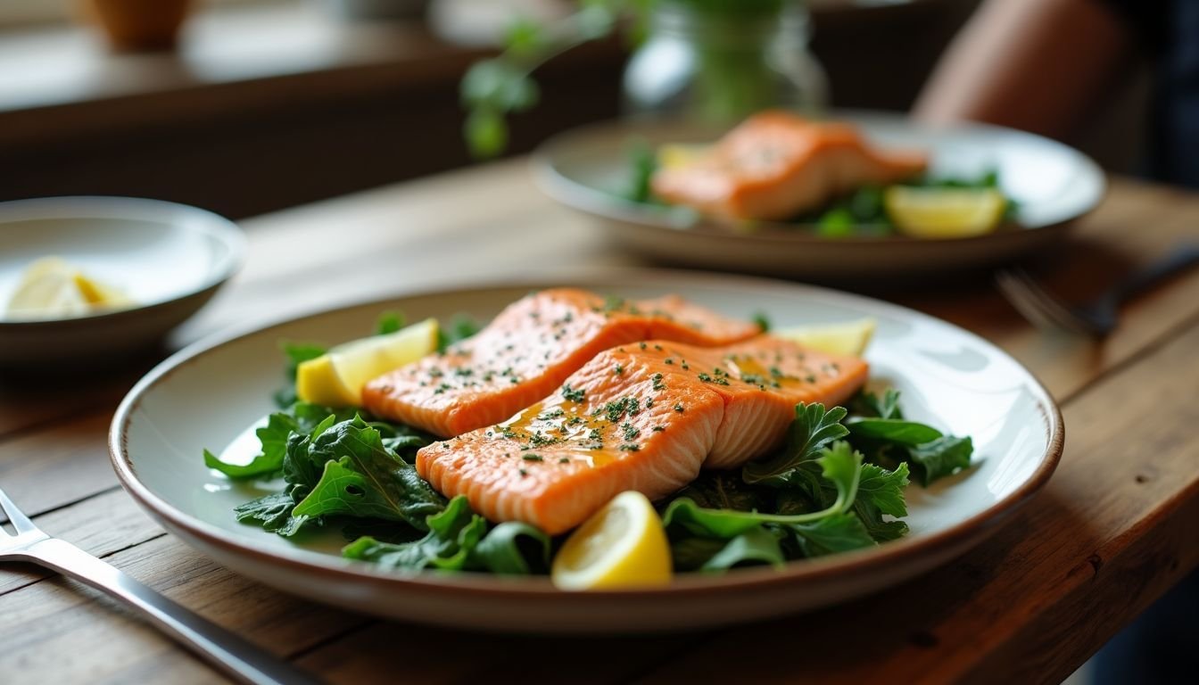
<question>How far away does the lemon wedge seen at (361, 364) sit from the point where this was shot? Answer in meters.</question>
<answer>Roughly 0.545 m</answer>
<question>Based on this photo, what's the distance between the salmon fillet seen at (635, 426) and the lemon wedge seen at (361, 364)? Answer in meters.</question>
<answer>Roughly 0.115 m</answer>
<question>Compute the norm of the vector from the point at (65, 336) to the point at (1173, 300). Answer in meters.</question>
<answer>Roughly 0.426 m</answer>
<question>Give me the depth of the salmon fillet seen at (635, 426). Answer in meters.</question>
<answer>Roughly 0.469 m</answer>
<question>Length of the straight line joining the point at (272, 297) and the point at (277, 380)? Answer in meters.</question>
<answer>Roughly 0.151 m</answer>
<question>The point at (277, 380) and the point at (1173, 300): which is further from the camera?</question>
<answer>The point at (1173, 300)</answer>
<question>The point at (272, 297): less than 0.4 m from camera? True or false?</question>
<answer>False</answer>
